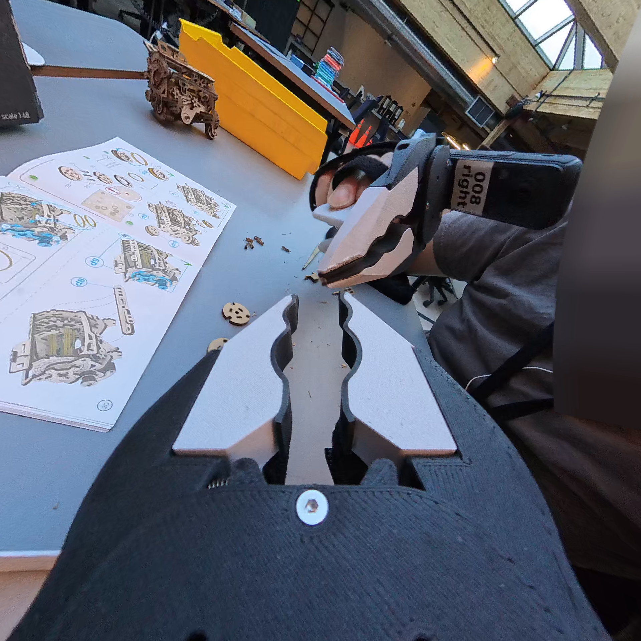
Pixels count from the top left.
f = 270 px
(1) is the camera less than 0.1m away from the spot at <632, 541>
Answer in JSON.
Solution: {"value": false}
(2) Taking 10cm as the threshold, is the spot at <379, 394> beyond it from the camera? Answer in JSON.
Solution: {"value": false}
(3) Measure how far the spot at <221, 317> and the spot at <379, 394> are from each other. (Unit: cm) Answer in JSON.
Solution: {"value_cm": 18.1}
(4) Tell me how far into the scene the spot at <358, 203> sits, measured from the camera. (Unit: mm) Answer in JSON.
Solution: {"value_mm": 161}
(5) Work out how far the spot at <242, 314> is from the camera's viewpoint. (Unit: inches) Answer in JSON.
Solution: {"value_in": 9.4}
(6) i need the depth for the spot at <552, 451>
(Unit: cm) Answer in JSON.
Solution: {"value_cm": 25.9}
